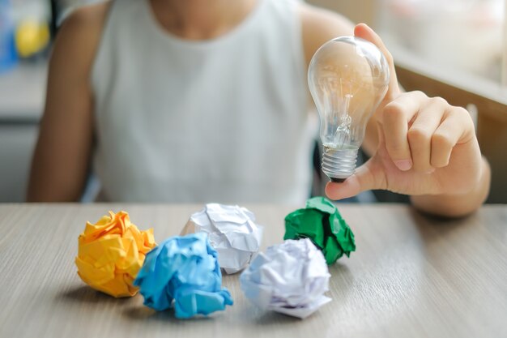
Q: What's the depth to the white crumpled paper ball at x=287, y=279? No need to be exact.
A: Somewhere near 26 inches.
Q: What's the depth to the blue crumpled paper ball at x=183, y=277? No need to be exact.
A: Somewhere near 26 inches.
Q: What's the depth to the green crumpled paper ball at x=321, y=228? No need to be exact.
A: Somewhere near 30 inches.
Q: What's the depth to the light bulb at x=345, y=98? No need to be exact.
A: Somewhere near 28 inches.
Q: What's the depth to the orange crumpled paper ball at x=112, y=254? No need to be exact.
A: Somewhere near 27 inches.
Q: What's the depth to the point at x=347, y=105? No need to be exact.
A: Somewhere near 28 inches.
